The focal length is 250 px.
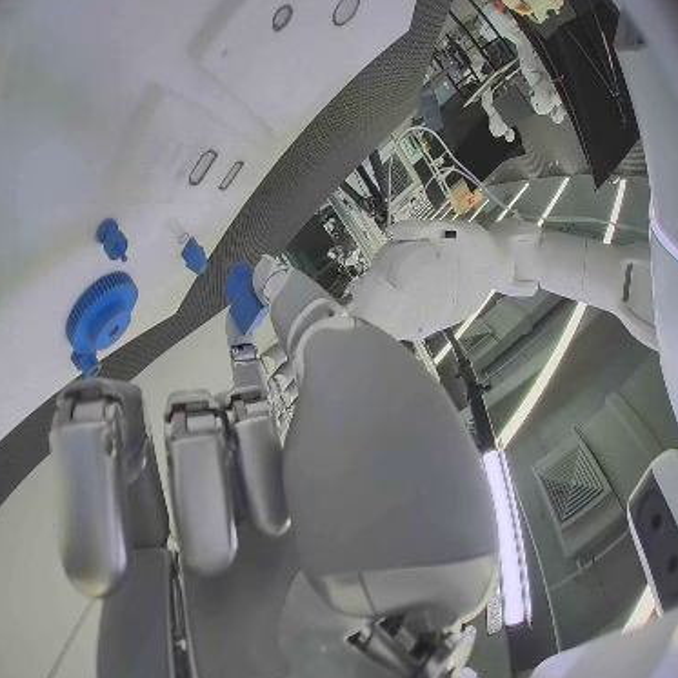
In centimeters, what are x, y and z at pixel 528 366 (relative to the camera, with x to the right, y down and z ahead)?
(236.0, 22.0, 258.3)

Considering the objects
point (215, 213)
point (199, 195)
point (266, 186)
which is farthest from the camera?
point (266, 186)

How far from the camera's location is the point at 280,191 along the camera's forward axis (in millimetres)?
309

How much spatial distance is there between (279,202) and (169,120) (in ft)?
0.86

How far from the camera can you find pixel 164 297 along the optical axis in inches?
8.93

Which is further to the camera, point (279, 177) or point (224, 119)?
point (279, 177)

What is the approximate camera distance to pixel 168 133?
0.293 ft

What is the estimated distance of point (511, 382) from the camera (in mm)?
2718

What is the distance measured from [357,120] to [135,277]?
32.4cm

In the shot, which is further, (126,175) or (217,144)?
(217,144)

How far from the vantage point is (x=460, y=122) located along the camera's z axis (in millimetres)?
2551

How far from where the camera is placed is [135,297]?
15.0cm

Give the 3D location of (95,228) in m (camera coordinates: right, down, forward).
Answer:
(-0.127, -0.052, 0.085)

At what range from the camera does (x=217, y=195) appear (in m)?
0.18

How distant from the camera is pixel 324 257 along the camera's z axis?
1855 millimetres

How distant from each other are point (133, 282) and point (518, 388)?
3.40 metres

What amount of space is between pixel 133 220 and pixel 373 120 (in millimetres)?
383

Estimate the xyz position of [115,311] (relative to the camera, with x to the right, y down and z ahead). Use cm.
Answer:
(-15.8, -1.9, 12.9)

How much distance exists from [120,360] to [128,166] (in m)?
0.24

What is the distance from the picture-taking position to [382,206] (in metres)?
0.72

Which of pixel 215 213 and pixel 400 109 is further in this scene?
pixel 400 109

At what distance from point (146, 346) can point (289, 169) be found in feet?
0.91

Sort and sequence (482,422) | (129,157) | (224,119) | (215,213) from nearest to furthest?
(129,157)
(224,119)
(215,213)
(482,422)
